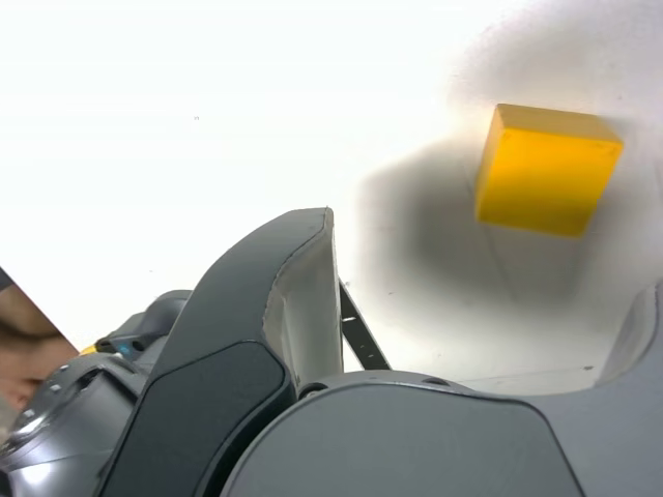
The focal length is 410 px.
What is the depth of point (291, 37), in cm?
18.7
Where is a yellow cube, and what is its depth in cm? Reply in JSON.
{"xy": [549, 161], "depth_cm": 14.6}
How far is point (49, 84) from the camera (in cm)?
23.6
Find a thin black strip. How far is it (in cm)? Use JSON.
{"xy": [355, 330], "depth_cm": 27.2}
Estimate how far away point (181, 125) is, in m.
0.227
